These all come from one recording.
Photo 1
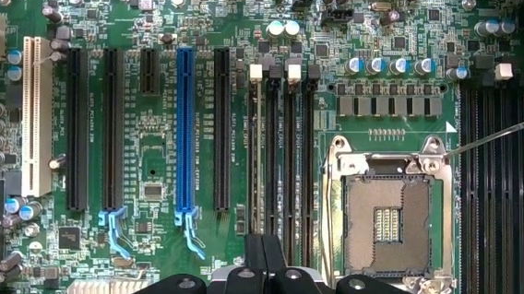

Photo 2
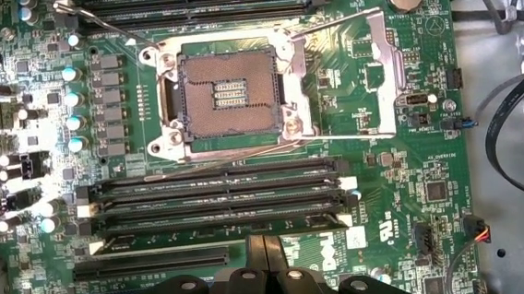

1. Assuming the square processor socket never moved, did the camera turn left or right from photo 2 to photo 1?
Left.
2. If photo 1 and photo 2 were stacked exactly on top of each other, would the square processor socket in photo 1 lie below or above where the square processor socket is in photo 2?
Below.
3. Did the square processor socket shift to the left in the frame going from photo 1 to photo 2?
Yes.
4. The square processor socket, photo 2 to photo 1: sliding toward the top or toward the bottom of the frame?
Toward the bottom.
